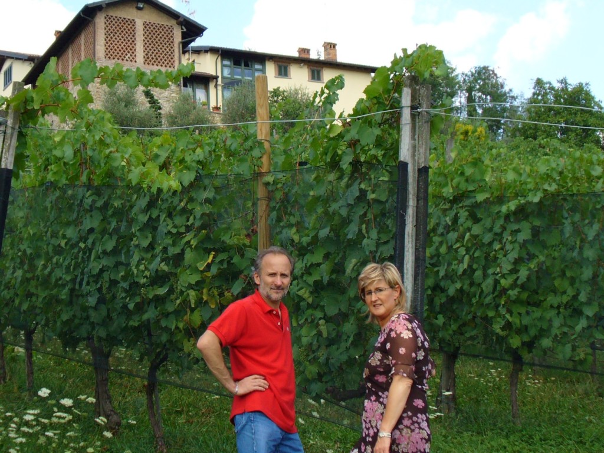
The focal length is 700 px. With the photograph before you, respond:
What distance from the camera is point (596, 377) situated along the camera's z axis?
706 centimetres

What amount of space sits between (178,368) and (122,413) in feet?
5.10

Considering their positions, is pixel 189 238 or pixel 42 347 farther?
pixel 42 347

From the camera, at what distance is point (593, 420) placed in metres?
6.21

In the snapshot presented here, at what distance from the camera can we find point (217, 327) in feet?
9.62

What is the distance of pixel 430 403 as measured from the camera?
22.7 ft

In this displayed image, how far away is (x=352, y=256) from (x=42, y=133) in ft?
10.7

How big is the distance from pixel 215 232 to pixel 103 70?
157 cm

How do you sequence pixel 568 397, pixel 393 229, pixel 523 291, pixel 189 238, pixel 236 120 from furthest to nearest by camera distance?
pixel 236 120
pixel 568 397
pixel 523 291
pixel 189 238
pixel 393 229

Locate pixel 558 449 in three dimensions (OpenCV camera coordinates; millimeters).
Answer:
(2025, 1755, 5547)

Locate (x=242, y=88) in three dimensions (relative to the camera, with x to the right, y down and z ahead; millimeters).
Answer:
(-2802, -6446, 32938)

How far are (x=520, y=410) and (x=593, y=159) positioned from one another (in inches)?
95.8

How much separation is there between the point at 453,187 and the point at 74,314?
332 centimetres

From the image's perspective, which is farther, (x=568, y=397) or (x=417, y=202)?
(x=568, y=397)

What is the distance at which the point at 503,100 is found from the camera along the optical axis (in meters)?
62.0

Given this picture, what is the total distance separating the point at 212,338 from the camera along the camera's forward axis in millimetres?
2896

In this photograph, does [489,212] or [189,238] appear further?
[489,212]

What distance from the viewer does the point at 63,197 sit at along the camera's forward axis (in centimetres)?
547

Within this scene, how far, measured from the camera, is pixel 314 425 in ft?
19.0

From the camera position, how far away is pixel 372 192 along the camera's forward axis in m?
3.81

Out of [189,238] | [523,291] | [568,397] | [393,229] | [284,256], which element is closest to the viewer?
[284,256]

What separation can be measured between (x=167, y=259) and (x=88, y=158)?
4.52 feet

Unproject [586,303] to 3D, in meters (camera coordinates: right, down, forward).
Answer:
(2.04, 0.55, 5.05)
